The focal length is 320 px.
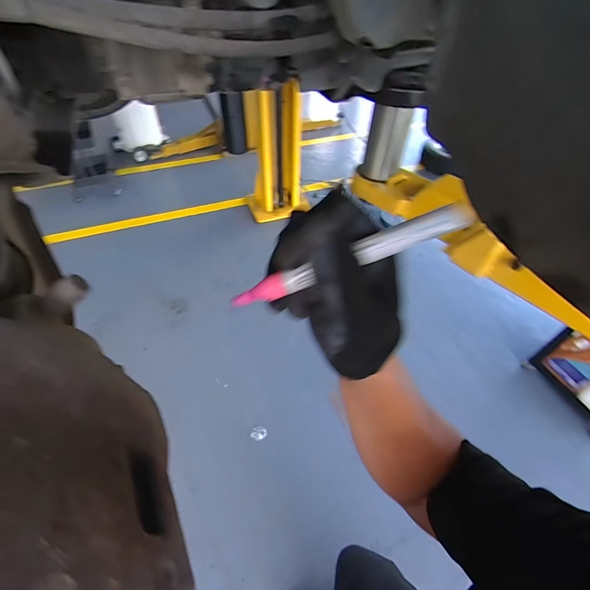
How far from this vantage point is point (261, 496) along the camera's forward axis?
125.4cm

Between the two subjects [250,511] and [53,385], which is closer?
[53,385]

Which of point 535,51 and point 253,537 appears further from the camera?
point 253,537

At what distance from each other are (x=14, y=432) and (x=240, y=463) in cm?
144.9

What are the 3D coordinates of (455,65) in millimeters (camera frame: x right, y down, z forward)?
(138, -198, 275)

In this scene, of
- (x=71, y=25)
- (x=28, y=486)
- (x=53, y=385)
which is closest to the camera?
(x=28, y=486)

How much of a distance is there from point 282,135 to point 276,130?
0.290 ft

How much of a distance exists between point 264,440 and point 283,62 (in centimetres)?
136.1

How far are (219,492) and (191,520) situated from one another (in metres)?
0.129

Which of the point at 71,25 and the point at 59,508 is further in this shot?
the point at 71,25

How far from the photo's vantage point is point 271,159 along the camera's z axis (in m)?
2.264

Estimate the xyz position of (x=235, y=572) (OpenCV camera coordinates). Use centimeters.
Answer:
(-21.0, 97.9, 112.6)

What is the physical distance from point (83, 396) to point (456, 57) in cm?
35.4

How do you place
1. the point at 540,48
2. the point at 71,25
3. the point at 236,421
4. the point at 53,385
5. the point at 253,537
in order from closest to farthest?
the point at 53,385
the point at 540,48
the point at 71,25
the point at 253,537
the point at 236,421

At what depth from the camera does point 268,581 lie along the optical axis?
1104 mm

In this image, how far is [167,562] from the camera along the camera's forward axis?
0.355ft

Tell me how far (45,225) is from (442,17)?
269.7 centimetres

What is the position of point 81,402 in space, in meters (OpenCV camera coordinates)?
(-0.069, 0.035, 0.103)

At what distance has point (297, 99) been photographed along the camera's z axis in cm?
208.1

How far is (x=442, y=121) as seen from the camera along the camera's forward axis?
30.8cm

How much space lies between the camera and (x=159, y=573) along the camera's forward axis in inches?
3.97

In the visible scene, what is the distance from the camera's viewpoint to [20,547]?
0.068 m

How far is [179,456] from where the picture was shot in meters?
1.336
